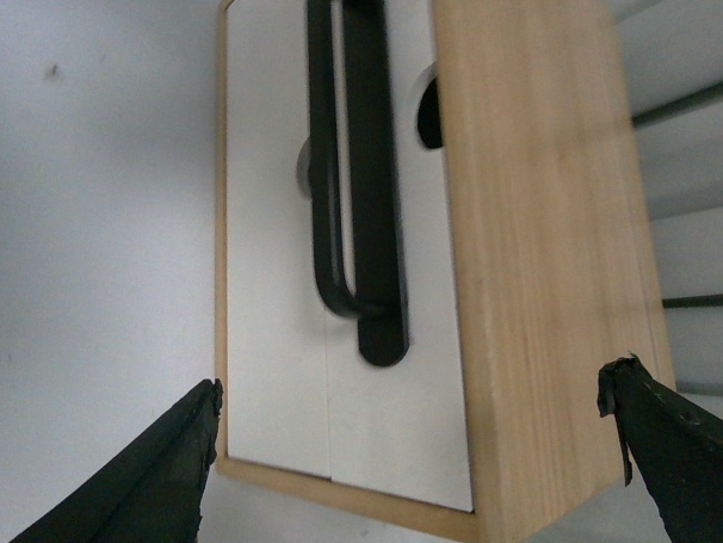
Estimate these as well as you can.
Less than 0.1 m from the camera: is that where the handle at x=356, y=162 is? no
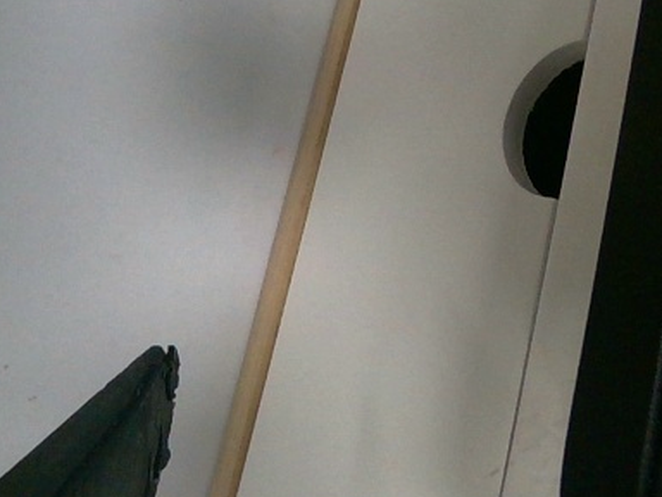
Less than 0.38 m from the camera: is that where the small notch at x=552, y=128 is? yes
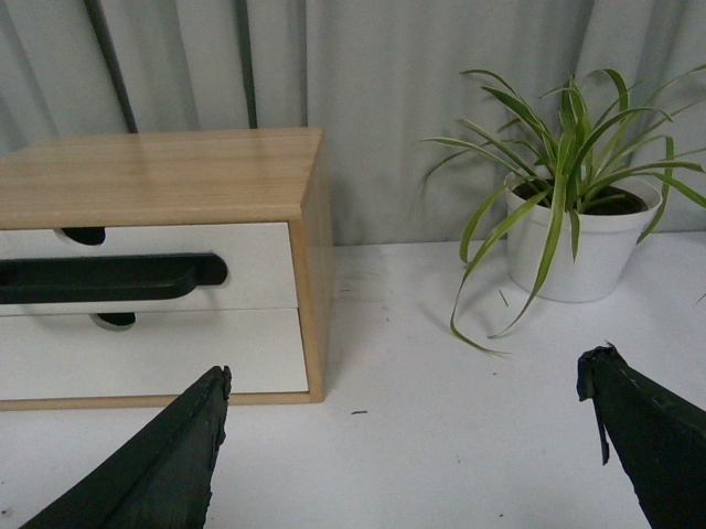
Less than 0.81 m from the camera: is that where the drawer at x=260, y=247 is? yes
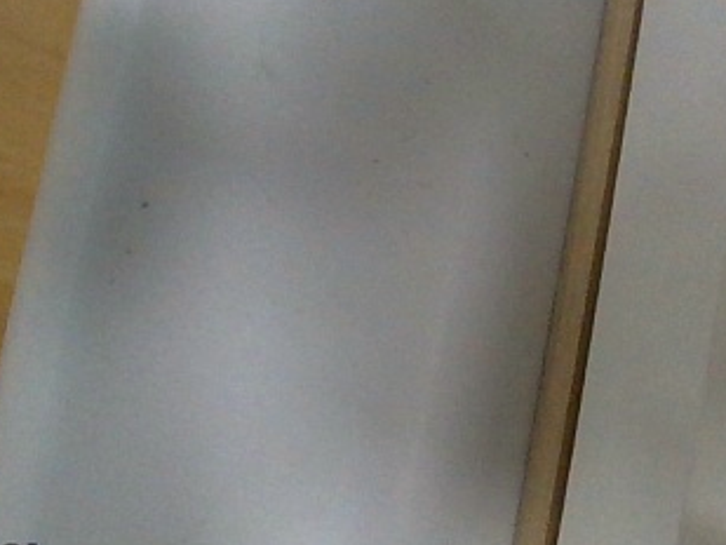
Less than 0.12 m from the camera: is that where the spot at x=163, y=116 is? no
